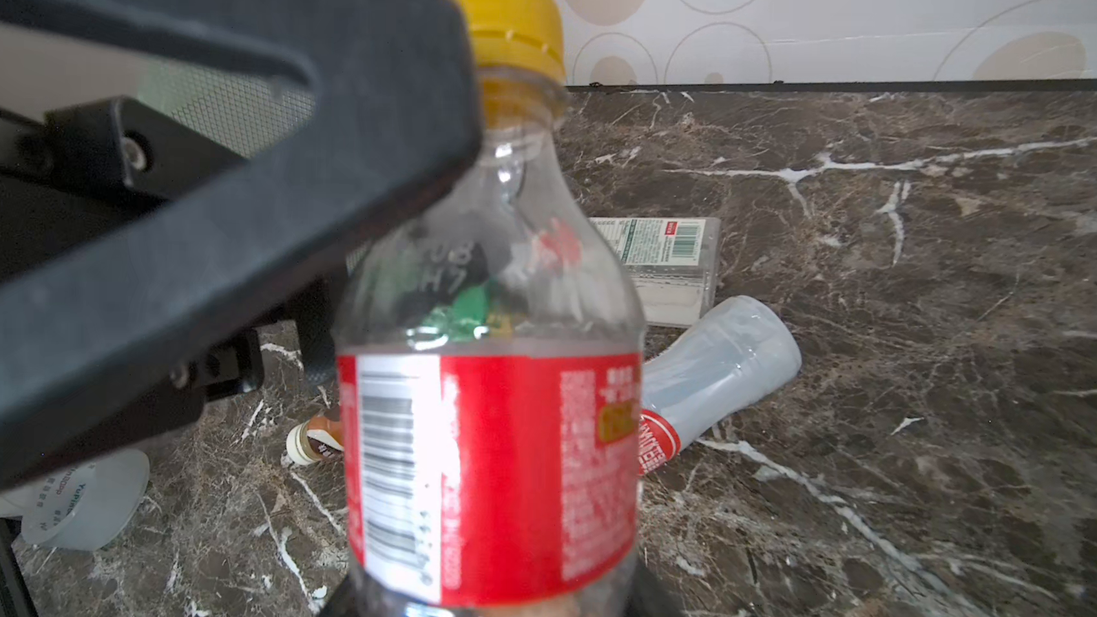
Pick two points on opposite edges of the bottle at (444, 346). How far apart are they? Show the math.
Physical size ~ 5.0 cm
Edges: (337, 346), (641, 346)
Size in the image = 641 - 337 = 304 px
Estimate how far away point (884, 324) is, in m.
0.271
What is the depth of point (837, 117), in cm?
35.6
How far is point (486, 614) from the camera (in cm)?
6.0
